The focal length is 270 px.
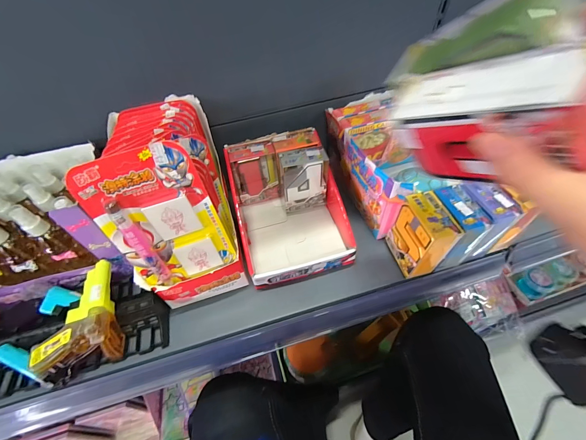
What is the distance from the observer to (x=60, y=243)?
1.248ft

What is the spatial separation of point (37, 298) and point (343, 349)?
0.640 m

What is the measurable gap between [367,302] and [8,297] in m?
0.569

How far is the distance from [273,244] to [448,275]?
0.282 m

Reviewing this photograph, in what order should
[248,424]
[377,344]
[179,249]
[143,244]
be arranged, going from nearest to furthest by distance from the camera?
[143,244], [179,249], [248,424], [377,344]

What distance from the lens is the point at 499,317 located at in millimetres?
732

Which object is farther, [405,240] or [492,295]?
[492,295]

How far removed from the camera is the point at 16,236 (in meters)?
0.362

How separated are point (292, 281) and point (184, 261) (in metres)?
0.160

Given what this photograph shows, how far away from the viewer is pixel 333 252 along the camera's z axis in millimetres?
435

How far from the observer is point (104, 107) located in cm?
56.8

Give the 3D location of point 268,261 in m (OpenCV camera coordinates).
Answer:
(-0.039, 0.066, 0.434)

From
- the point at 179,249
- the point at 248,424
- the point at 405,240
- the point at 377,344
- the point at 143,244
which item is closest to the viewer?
the point at 143,244

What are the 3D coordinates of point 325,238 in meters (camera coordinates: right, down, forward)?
(0.054, 0.030, 0.453)

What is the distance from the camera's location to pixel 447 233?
1.057ft

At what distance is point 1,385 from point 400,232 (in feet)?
1.853

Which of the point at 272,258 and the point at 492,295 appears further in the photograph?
the point at 492,295

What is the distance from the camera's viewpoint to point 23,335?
0.356m

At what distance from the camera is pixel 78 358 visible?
0.345m

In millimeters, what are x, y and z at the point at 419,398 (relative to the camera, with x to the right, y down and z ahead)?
(210, 297, 453)

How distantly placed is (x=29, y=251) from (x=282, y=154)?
15.09 inches

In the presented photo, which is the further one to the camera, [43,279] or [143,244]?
[43,279]

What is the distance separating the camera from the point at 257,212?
0.501m
